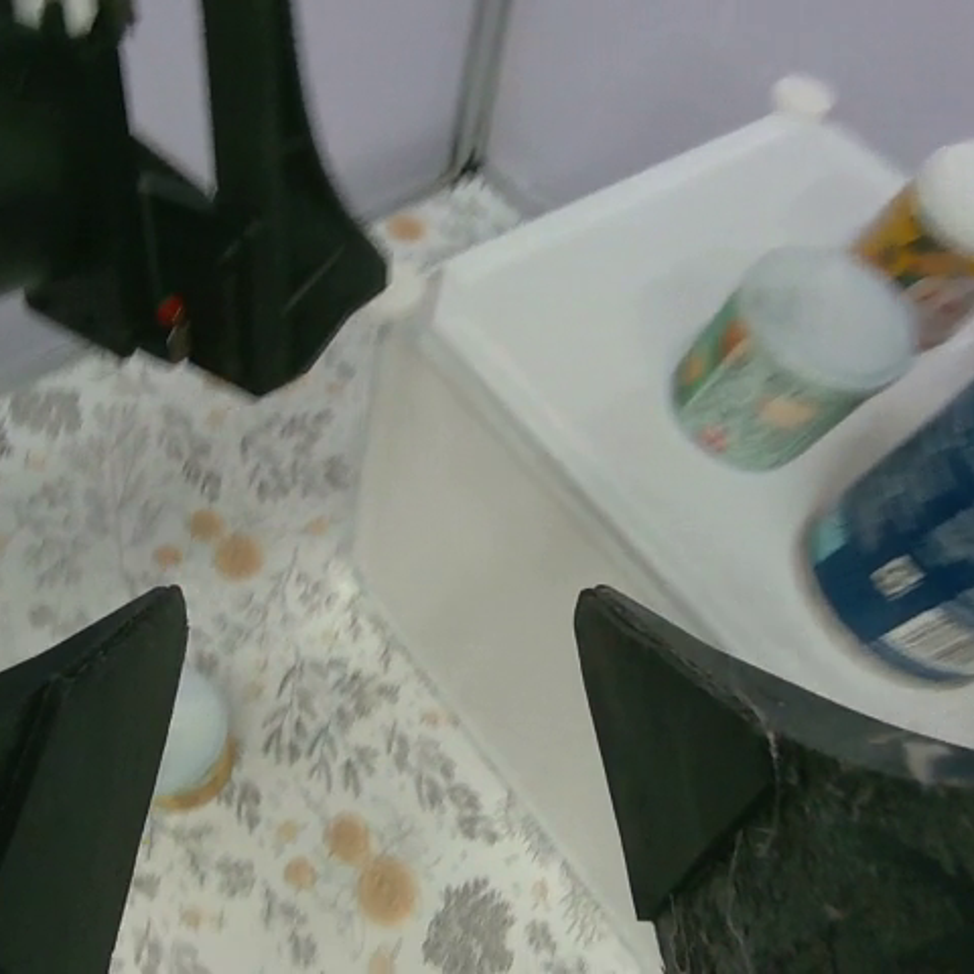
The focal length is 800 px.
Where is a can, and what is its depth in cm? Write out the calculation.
Location: (812, 333)
Edges: (734, 290), (837, 421)
Span in the image = √((837 - 734)² + (421 - 290)²) = 167 px
Actual span ≈ 6.4 cm
Distance from the camera = focal length × actual span / span in the image = 800 × 6.4 / 167 = 30.7 cm
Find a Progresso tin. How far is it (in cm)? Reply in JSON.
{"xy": [920, 548], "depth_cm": 26.1}
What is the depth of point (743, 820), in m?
0.079
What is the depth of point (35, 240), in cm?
18.7
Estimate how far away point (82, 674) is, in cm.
9.8
